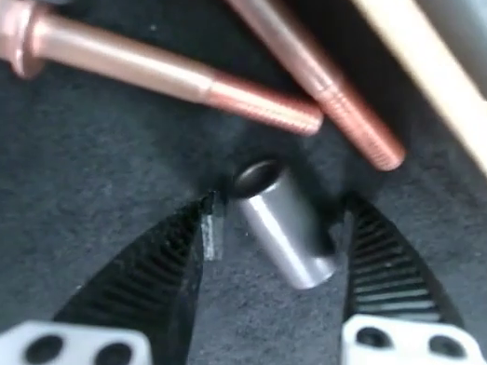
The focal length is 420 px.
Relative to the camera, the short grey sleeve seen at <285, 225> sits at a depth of 0.122 m.
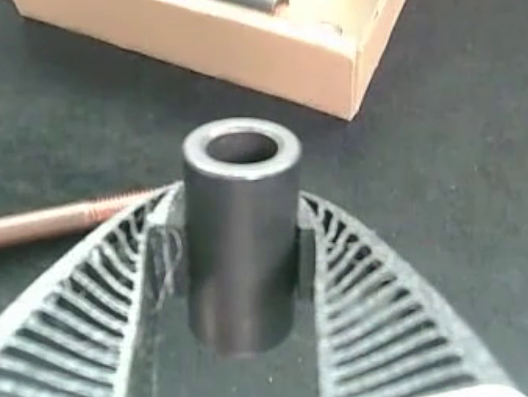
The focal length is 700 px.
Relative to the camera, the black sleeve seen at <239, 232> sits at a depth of 0.114 m.
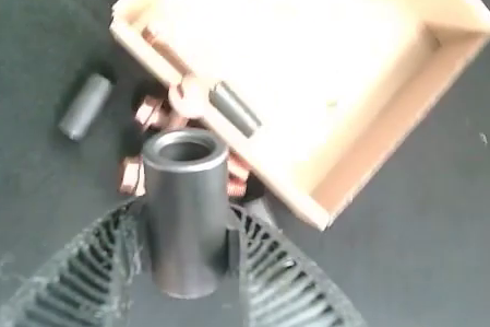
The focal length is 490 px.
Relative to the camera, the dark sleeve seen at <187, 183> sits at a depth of 0.111 m.
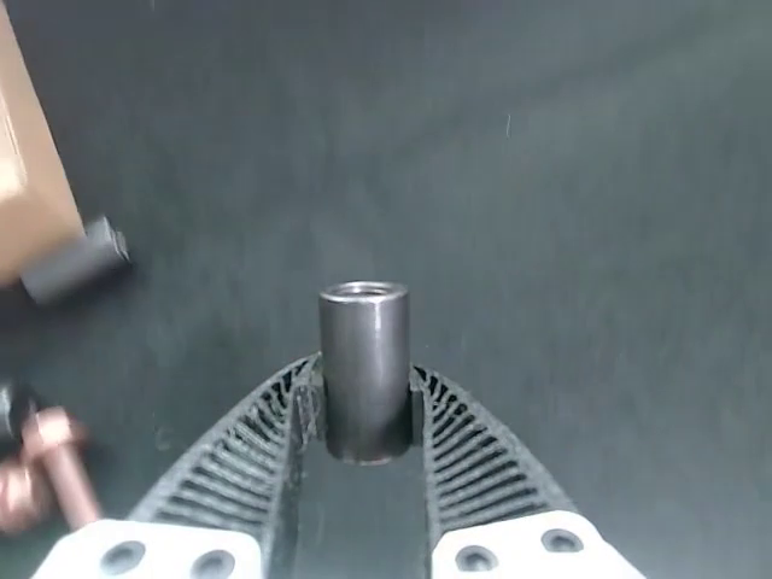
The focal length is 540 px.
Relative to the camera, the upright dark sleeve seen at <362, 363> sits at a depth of 0.115 m.
